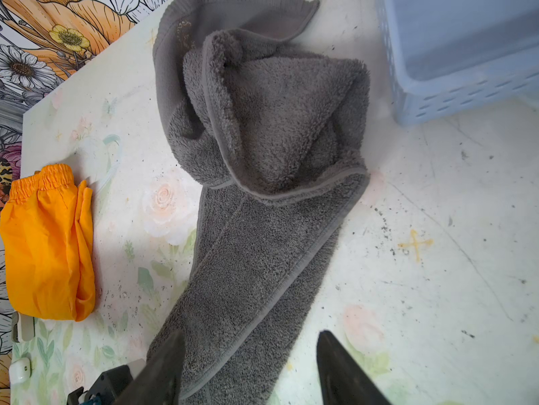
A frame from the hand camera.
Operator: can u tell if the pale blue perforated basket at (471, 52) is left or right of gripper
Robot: right
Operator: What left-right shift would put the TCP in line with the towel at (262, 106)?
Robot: 1.5 centimetres to the right
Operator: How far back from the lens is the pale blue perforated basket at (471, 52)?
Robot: 19.7 centimetres
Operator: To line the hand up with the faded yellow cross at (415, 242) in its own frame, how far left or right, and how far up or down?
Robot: 15.2 centimetres to the right / 2.7 centimetres down
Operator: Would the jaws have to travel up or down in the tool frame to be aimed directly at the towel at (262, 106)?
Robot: up
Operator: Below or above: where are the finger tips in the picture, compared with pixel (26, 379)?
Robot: above
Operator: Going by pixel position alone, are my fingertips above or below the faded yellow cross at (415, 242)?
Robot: below
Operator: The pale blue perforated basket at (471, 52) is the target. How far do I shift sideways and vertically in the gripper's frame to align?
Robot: 19.3 centimetres to the right / 11.6 centimetres up
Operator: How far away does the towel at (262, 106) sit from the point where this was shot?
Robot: 23.4 centimetres
